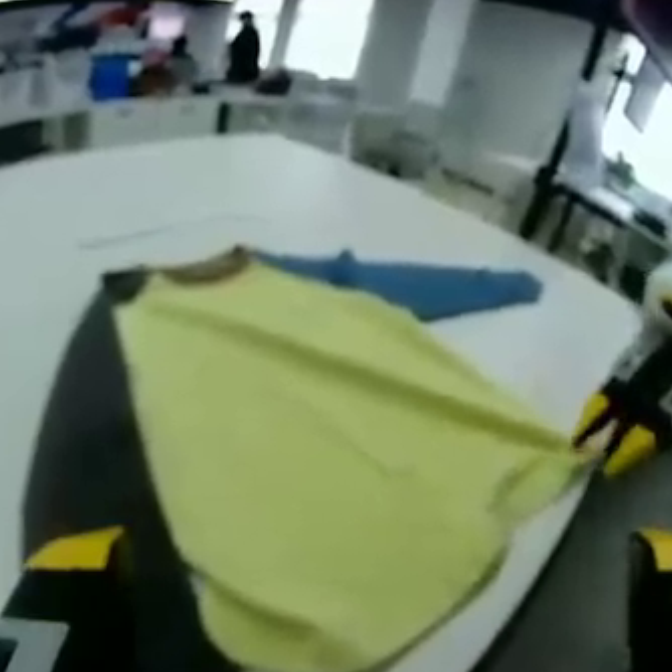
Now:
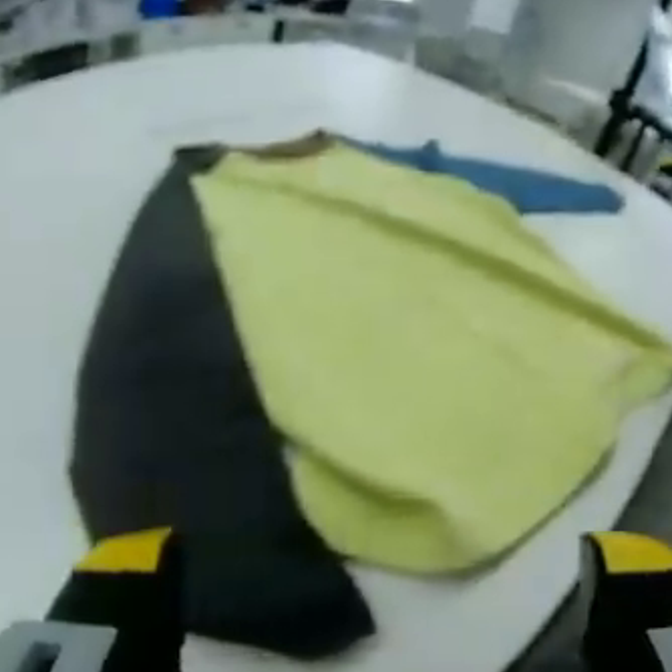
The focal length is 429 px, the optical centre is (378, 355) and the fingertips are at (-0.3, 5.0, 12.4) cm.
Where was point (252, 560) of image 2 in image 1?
[163, 666]
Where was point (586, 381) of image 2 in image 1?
[476, 494]
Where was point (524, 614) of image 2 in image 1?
out of view
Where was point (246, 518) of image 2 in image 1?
[158, 632]
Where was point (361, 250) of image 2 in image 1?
[265, 378]
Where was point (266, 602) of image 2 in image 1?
out of view
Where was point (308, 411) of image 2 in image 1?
[210, 543]
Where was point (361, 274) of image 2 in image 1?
[262, 407]
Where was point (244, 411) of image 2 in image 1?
[156, 543]
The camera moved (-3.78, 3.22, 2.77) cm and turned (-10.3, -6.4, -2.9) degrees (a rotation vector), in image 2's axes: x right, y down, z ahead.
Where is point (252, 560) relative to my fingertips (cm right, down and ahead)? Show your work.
Same point in image 1: (163, 666)
Lens distortion: too large to triangulate
Depth ≈ 14.0 cm
Right of the camera ≈ -4.7 cm
Down from the camera ≈ 7.5 cm
From the fingertips = (right, down, depth) - fingertips = (-4.7, 7.5, 14.0) - (-0.3, 5.0, 12.4) = (-4.4, 2.5, 1.6) cm
If I closed now, would that point be between the fingertips? no
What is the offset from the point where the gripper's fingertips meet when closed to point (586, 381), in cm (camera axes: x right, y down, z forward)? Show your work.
Same point in image 1: (476, 494)
Lens distortion: too large to triangulate
Depth ≈ 25.3 cm
Right of the camera ≈ 13.4 cm
Down from the camera ≈ 1.6 cm
From the fingertips = (right, down, depth) - fingertips = (13.4, 1.6, 25.3) - (-0.3, 5.0, 12.4) = (13.7, -3.4, 12.9) cm
If I closed now, would that point be between the fingertips? no
